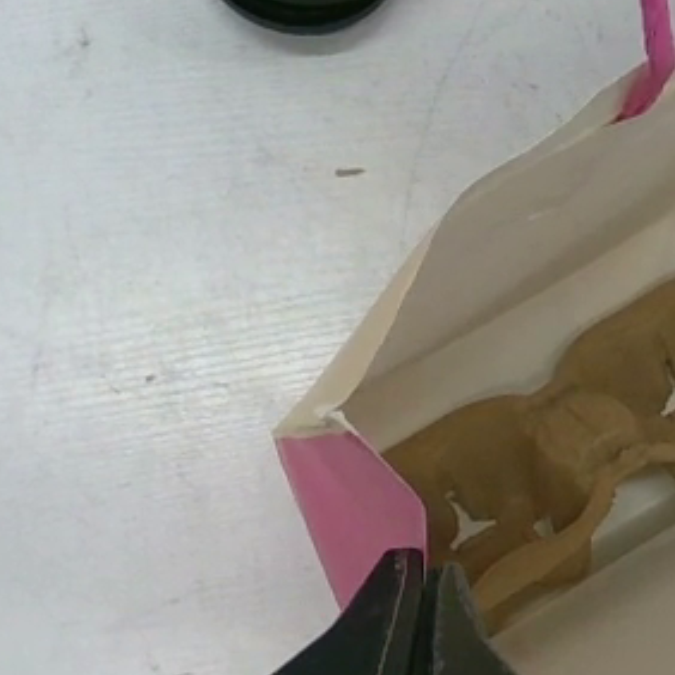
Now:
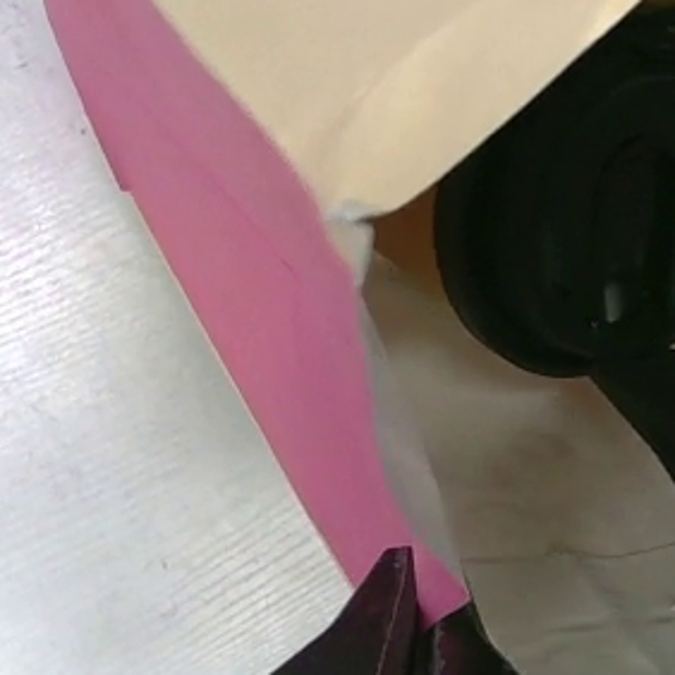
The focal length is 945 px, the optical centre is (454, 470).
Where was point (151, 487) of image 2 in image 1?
out of view
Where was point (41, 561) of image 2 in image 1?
out of view
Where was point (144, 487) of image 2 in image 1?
hidden
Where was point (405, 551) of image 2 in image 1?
on the gripper
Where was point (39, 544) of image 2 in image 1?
out of view
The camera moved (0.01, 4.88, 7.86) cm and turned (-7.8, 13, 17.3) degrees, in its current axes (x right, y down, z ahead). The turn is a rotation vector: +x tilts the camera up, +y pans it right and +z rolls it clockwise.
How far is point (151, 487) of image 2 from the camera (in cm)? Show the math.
Match in image 1: out of view, so can't triangulate
Estimated depth ≈ 32.8 cm
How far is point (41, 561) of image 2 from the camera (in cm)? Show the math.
Match in image 1: out of view, so can't triangulate
Estimated depth ≈ 31.8 cm
